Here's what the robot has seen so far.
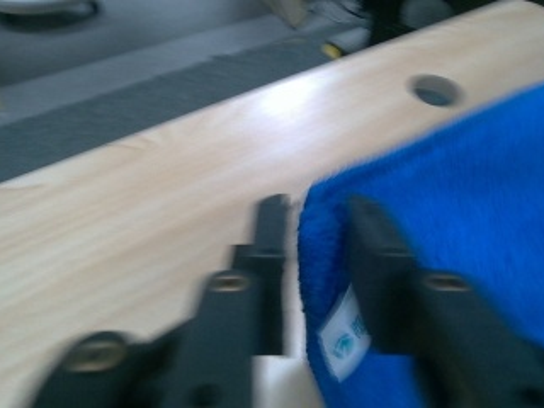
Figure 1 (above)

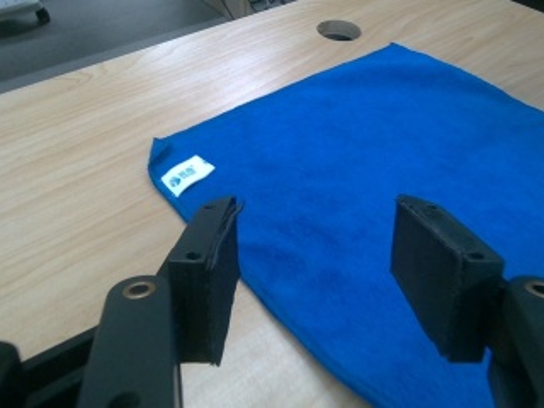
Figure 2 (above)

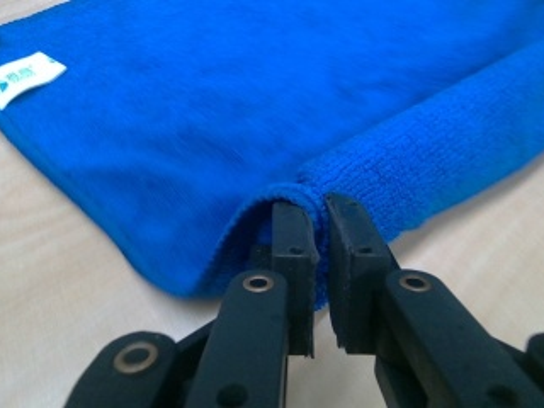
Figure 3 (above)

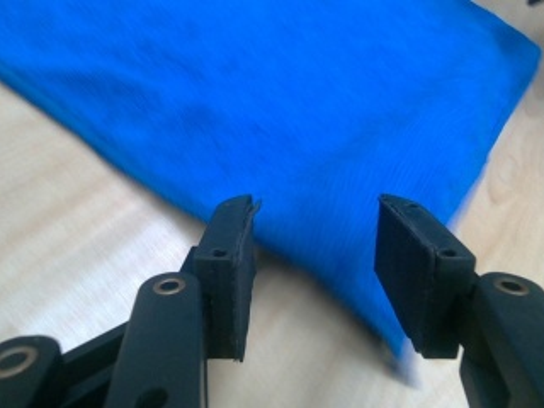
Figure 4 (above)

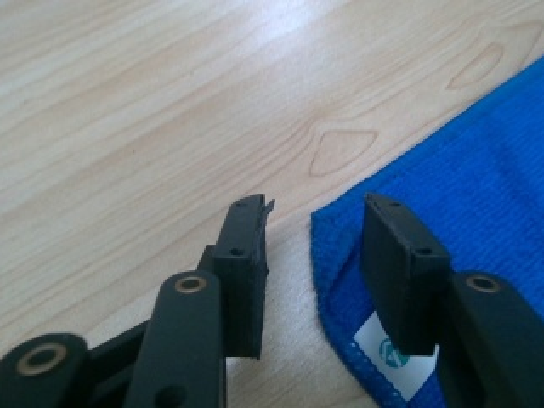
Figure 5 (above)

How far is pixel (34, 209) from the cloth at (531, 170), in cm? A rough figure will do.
~17 centimeters.

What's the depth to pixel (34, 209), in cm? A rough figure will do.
~13 centimeters.

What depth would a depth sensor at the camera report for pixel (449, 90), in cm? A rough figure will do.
~14 centimeters.

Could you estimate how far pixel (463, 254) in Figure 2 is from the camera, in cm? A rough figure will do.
~7 centimeters.

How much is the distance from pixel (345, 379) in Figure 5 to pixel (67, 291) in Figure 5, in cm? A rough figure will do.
~9 centimeters.

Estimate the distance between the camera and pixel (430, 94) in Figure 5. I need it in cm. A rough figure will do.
~14 centimeters.

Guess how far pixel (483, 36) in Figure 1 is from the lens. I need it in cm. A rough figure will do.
~40 centimeters.

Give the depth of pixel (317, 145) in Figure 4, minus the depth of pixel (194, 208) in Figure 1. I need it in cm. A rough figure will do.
-9 centimeters.

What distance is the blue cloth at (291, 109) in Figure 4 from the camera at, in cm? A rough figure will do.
~17 centimeters.

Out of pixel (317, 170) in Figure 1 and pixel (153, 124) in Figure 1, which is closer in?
Pixel (317, 170) in Figure 1.

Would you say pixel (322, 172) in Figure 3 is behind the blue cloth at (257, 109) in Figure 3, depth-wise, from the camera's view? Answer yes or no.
No.

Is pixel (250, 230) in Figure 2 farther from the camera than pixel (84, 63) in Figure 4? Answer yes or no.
Yes.

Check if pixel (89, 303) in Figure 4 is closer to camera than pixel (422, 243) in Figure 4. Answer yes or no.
No.

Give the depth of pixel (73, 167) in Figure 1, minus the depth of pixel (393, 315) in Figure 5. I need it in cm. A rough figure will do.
20 centimeters.

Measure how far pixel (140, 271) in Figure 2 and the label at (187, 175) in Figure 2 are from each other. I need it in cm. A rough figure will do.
~7 centimeters.

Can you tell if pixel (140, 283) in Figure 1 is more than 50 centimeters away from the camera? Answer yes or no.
No.

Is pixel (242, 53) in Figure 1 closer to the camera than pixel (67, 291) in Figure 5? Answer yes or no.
No.

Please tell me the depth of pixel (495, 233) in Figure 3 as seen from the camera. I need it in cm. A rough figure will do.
~15 centimeters.

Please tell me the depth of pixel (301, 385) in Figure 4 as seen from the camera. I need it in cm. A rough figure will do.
~12 centimeters.

